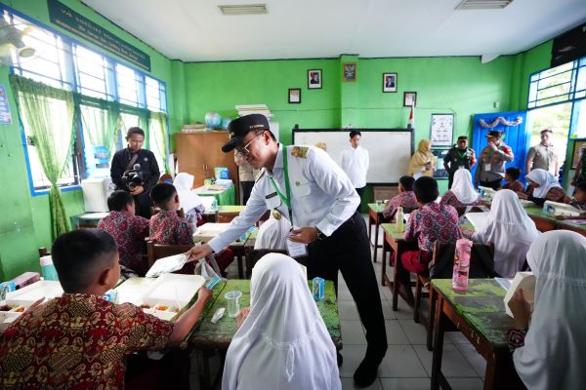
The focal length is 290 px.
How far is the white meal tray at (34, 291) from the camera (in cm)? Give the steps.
Opposite edges: (6, 302), (60, 284)
True span ≈ 28.2 cm
Span in the image = sqrt((60 - 6)^2 + (302 - 284)^2) = 57 px
Depth = focal length * true span / span in the image = 290 * 28.2 / 57 = 143.5 cm
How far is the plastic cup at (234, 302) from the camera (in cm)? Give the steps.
Opposite edges: (233, 290), (233, 317)
True span ≈ 12.5 cm
Span in the image = 317 - 290 = 27 px
Depth = focal length * true span / span in the image = 290 * 12.5 / 27 = 134.3 cm
